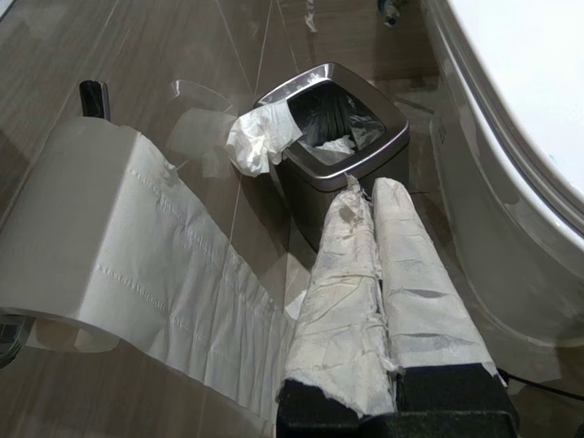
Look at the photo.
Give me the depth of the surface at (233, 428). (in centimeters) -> 57.0 centimeters
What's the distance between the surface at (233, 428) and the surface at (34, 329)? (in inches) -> 17.0 inches
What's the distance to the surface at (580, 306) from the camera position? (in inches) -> 17.7 inches
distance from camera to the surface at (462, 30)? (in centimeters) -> 45.7 centimeters
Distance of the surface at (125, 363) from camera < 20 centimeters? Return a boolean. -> false
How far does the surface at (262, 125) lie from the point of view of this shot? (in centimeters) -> 65.4 centimeters
